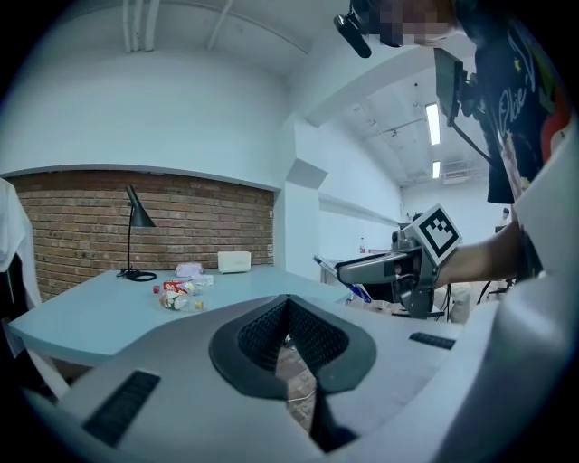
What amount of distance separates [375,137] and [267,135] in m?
2.57

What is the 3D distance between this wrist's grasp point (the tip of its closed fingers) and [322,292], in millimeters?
491

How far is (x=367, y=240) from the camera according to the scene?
7.777 ft

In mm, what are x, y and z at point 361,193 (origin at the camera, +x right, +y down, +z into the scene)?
(1224, -566, 2068)

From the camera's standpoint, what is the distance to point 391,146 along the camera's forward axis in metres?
2.47

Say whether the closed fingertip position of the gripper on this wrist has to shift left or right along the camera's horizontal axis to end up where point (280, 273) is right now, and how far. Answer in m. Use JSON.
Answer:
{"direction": "left", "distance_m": 0.056}

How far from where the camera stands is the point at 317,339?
0.07 m

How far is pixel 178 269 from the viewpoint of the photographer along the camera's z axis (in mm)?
621

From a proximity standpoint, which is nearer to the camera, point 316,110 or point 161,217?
point 161,217

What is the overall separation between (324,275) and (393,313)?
1057mm

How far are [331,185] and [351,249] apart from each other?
1040 millimetres

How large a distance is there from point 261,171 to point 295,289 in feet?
2.96

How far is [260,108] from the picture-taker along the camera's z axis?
104.9 cm

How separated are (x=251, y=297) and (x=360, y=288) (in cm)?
41.2

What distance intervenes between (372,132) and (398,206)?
2.93 meters

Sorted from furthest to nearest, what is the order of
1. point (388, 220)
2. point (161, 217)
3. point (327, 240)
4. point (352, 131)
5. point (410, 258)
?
point (388, 220), point (352, 131), point (327, 240), point (161, 217), point (410, 258)

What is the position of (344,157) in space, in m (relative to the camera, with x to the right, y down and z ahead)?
(0.870, -1.081, 1.874)

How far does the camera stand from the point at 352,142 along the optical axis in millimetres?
2134

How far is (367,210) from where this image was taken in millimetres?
2187

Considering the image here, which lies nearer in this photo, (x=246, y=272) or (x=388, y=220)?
(x=246, y=272)

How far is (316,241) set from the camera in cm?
124.6

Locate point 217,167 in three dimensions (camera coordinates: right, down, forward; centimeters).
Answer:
(-48.0, -41.5, 83.5)

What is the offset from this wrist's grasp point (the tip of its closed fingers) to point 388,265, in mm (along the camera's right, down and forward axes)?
(129, -2, 48)

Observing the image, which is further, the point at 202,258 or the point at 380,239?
the point at 380,239

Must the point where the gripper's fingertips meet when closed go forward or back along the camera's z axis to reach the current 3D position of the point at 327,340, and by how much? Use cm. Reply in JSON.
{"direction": "back", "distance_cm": 5.0}

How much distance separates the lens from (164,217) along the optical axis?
0.73m

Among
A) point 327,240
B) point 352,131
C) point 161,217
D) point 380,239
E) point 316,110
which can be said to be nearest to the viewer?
point 161,217
